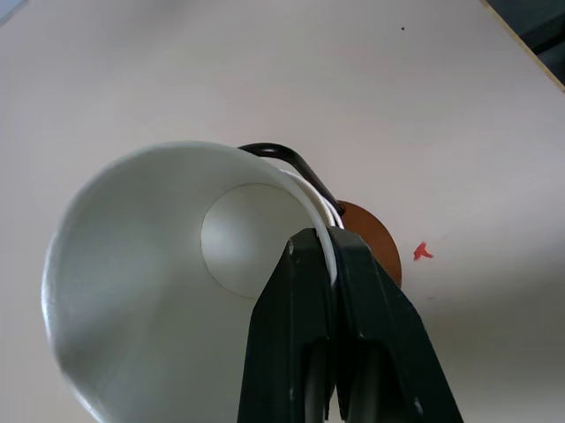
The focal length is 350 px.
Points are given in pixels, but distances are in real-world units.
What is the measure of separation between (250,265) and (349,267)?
87 millimetres

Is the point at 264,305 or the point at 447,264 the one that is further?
the point at 447,264

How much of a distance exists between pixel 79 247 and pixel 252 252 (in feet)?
0.239

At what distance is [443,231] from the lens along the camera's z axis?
0.225 m

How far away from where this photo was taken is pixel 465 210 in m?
0.223

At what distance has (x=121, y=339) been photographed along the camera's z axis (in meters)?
0.100

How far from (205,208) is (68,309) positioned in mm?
67

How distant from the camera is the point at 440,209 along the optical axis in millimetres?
229

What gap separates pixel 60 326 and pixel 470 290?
0.214m

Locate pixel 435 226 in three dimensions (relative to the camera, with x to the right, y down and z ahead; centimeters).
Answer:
(10.0, 0.9, 22.8)

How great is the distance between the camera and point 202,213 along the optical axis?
0.145 metres

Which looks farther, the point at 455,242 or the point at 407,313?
the point at 455,242

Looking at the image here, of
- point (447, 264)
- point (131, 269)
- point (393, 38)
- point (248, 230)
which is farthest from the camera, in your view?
point (393, 38)

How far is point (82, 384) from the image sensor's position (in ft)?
0.274

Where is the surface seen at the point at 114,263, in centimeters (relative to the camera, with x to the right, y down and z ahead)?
(-5.0, 1.5, 10.2)

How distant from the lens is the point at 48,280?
0.086m

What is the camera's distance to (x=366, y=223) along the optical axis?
238mm

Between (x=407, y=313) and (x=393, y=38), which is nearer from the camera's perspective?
(x=407, y=313)

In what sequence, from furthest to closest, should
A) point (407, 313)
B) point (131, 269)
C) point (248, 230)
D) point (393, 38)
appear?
point (393, 38), point (248, 230), point (131, 269), point (407, 313)

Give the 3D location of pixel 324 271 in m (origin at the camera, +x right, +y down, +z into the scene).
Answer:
(0.008, 0.012, 0.070)

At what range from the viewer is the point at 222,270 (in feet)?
0.510

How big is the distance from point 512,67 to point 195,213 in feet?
0.774
